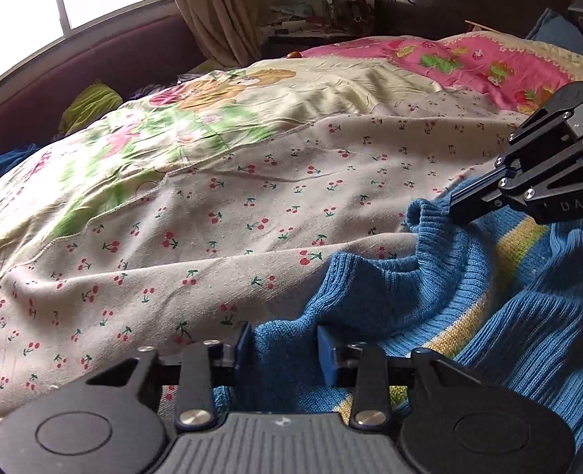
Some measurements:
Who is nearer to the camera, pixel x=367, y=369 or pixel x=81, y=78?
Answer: pixel x=367, y=369
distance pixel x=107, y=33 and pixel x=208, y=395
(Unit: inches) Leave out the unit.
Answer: 81.0
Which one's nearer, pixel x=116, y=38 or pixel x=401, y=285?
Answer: pixel x=401, y=285
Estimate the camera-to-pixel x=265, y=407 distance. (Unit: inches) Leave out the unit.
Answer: 5.0
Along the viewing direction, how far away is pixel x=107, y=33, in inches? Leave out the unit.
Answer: 48.8
